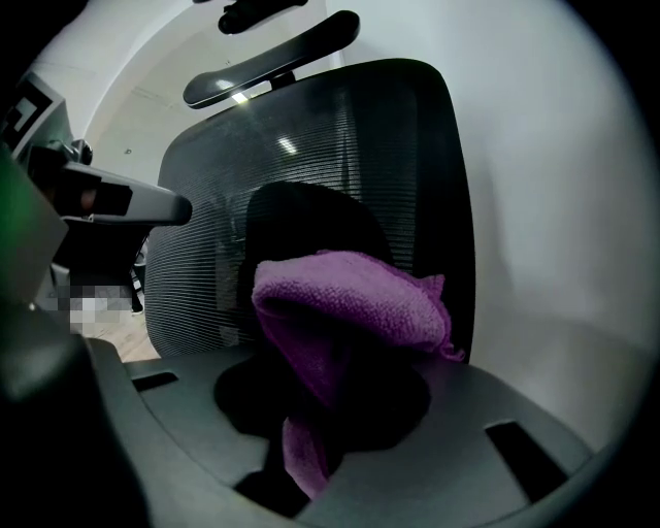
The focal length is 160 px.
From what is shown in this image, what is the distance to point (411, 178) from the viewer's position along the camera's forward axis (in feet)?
0.397

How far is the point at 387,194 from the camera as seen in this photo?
0.412ft

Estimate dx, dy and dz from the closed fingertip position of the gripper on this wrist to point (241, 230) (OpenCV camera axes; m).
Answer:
(-0.084, -0.087, 0.046)

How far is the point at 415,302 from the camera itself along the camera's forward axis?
0.075 m

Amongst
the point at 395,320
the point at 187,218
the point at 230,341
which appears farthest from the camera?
the point at 230,341

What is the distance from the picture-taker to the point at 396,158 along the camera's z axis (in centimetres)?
12.6

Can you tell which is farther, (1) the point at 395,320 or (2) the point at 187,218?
(2) the point at 187,218

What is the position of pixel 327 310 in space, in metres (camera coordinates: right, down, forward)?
(0.000, 0.023, 0.071)

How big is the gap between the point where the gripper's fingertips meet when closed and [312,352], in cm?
2.8

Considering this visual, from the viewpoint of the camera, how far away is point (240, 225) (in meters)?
0.154

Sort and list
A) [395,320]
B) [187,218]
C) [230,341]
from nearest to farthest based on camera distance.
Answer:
[395,320] < [187,218] < [230,341]

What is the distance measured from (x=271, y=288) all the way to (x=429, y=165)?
0.167 metres

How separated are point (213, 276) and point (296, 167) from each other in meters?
0.152

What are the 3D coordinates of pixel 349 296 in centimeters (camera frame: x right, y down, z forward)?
(1.0, 1.6, 7.2)

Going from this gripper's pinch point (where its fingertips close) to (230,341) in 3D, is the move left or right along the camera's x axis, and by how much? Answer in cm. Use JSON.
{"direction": "left", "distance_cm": 10.1}

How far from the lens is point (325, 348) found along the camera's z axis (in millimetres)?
80

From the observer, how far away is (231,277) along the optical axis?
0.497 feet

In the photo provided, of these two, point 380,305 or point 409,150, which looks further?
point 409,150

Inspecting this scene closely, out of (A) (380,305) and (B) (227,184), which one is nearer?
(A) (380,305)

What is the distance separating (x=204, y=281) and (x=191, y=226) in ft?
0.271

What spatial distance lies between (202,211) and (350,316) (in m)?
0.221

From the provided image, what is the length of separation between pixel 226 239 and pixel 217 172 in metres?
0.107

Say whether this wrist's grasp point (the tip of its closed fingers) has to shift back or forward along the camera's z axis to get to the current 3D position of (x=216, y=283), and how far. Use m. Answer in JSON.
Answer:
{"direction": "forward", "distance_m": 0.050}

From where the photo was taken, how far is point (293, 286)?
0.074m

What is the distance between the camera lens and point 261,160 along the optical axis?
0.509ft

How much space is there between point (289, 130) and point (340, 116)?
0.062 m

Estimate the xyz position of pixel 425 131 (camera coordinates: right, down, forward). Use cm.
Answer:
(10.4, -13.9, 12.2)
